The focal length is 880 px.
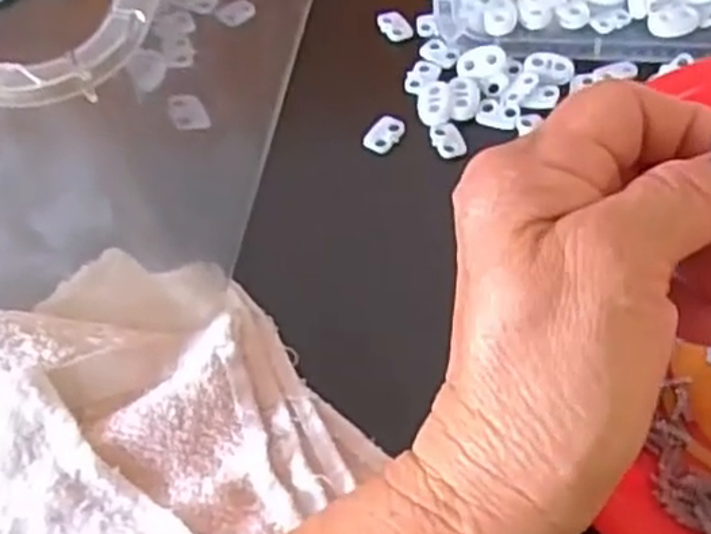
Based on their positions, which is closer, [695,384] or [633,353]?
[633,353]

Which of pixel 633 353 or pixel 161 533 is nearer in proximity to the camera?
pixel 633 353

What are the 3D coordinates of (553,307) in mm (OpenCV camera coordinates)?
(44, 9, 193)

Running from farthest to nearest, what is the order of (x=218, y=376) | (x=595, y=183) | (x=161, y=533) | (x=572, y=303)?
(x=218, y=376)
(x=161, y=533)
(x=595, y=183)
(x=572, y=303)

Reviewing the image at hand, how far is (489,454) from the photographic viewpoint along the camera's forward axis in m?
0.198

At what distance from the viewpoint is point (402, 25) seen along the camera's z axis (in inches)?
16.72

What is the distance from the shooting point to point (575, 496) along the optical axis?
19.4cm

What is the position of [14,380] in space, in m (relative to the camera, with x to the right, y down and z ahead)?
(-0.115, 0.039, 0.309)

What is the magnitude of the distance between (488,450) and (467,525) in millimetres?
18

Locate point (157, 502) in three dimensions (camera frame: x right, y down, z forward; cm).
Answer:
(-6.4, 7.7, 28.9)

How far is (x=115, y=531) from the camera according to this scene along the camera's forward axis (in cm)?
28.4

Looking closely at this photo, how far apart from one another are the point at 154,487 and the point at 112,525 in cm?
1.8

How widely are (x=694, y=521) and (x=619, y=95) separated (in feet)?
0.449

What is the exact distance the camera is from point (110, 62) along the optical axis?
0.212 metres

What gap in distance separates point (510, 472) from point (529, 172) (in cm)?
7.0

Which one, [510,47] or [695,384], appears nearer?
[695,384]

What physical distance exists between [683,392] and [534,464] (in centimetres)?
12.5

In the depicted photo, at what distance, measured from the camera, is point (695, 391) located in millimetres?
295

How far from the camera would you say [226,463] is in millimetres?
301

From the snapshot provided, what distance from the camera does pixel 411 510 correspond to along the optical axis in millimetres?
202

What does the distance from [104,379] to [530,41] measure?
0.234m

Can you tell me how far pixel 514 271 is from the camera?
7.73 inches

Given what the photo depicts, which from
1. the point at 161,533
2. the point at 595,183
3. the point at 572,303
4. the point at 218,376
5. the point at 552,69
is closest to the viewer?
the point at 572,303
